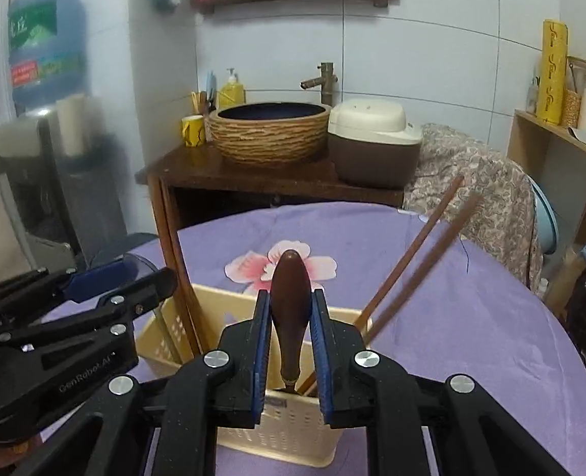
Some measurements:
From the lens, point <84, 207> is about 85.7 centimeters away.
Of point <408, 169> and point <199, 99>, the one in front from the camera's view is point <408, 169>.
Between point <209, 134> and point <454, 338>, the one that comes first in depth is point <454, 338>.
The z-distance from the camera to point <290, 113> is 103.4 centimeters.
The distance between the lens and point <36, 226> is 84.9 centimeters.
